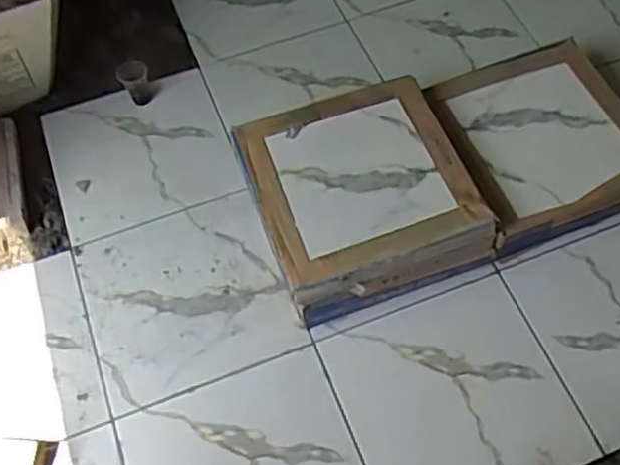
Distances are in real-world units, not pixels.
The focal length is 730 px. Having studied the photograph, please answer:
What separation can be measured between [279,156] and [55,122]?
649 mm

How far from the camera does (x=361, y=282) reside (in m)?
1.362

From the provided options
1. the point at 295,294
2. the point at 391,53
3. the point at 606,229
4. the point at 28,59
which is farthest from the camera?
the point at 391,53

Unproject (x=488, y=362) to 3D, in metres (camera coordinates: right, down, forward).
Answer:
(0.340, 0.249, 1.389)

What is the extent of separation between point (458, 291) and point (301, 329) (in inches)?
12.83

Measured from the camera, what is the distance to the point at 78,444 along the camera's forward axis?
1.362m

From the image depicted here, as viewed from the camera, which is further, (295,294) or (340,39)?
(340,39)

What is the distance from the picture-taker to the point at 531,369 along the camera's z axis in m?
1.371

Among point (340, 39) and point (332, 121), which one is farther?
point (340, 39)

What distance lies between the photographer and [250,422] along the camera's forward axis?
136.8cm

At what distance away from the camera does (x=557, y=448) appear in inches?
51.37

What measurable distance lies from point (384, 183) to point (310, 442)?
515 mm

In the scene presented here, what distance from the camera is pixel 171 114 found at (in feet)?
5.923

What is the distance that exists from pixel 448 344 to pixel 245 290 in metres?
0.426

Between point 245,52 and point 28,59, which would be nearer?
point 28,59

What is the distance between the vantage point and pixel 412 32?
1.904 metres

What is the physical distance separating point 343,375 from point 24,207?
2.706 feet

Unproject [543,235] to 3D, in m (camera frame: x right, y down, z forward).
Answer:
(0.473, 0.006, 1.468)

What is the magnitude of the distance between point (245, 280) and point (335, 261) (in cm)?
26.1

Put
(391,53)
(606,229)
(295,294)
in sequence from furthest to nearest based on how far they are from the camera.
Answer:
(391,53) > (606,229) > (295,294)

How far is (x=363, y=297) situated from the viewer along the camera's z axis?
139.3 centimetres

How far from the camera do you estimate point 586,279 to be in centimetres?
146.5

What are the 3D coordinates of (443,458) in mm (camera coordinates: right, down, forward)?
(238, 403, 1300)
